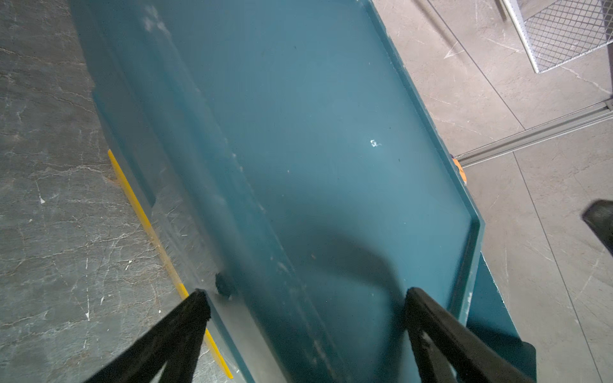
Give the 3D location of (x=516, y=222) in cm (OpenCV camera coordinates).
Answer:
(63.3, 11.3, 64.4)

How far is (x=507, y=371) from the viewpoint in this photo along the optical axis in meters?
0.055

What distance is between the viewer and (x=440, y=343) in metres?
0.072

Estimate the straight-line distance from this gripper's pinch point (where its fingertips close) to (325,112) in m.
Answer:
0.083

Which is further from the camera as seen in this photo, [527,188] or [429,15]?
[527,188]

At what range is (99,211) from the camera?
0.212m

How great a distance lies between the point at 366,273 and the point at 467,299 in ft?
0.267

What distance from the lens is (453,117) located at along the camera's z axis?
23.27 inches

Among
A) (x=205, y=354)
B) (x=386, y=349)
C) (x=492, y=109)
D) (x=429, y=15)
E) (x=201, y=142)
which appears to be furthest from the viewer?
(x=492, y=109)

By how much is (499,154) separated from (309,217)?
2.923ft

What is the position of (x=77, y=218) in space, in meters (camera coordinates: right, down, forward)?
(-0.216, 0.032, 0.202)

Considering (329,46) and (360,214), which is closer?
(360,214)

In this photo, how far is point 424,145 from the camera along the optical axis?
0.167 metres

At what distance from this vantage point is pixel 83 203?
0.207 m

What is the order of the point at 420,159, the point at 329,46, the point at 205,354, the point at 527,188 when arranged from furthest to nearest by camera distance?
1. the point at 527,188
2. the point at 205,354
3. the point at 420,159
4. the point at 329,46

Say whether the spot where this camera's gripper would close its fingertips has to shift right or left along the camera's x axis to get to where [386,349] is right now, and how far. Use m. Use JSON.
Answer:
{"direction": "right", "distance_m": 0.032}

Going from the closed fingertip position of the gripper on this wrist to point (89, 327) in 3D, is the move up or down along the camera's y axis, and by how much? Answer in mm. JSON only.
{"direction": "down", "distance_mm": 68}

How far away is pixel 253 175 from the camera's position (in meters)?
0.070

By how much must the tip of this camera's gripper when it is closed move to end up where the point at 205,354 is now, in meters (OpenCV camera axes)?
(-0.106, 0.119, 0.131)

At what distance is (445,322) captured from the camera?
7.2cm

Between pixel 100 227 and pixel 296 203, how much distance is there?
24.0cm

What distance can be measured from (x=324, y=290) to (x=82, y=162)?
0.903 feet

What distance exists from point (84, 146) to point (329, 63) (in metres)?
0.262

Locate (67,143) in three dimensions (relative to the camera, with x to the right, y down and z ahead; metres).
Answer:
(-0.238, -0.037, 0.213)

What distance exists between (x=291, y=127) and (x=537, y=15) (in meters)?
0.500

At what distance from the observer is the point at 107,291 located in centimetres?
19.9

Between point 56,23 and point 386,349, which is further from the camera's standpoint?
point 56,23
